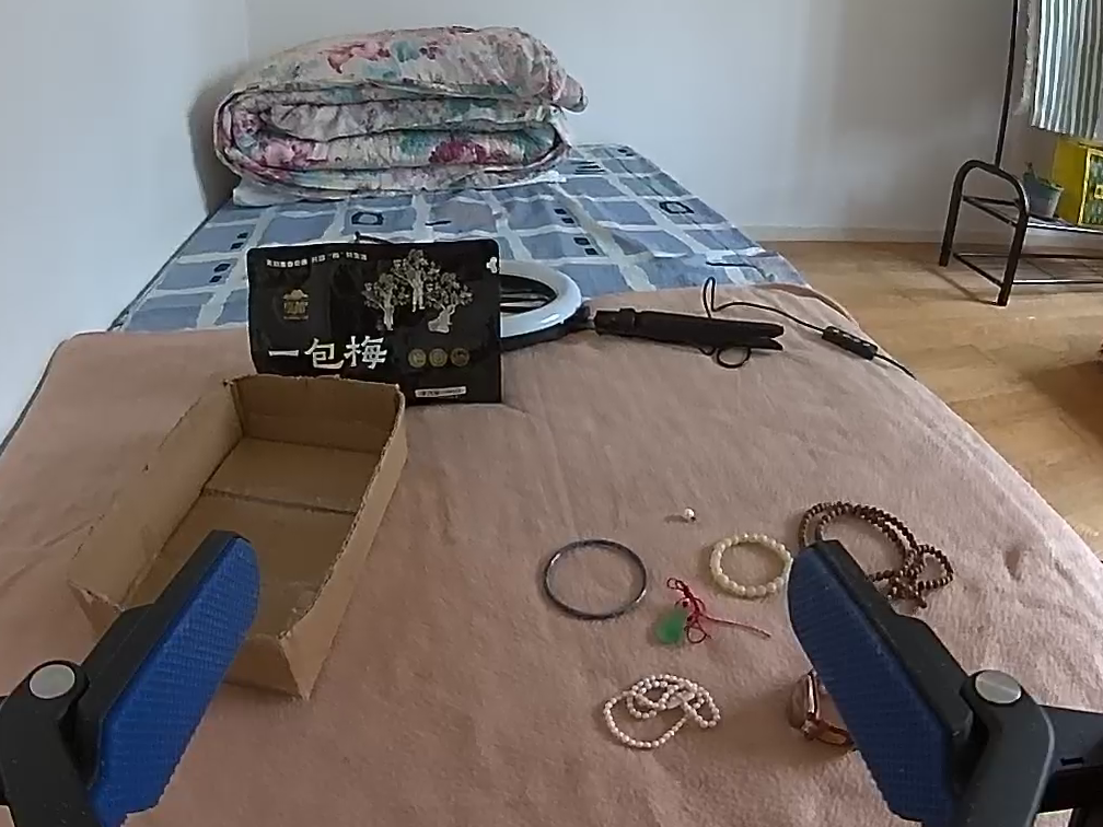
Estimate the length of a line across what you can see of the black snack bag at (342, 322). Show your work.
Actual span ≈ 23.6 cm
Opposite edges: (248, 324), (499, 320)
Apparent span = √((499 − 248)² + (324 − 320)²) = 251 px
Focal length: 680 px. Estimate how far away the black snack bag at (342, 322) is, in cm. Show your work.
Depth = focal length × actual span / apparent span = 680 × 23.6 / 251 = 63.9 cm
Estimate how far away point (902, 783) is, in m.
0.065
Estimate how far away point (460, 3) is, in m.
1.620
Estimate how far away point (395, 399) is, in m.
0.534
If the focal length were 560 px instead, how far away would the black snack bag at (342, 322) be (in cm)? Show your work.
Depth = focal length × actual span / apparent span = 560 × 23.6 / 251 = 52.7 cm
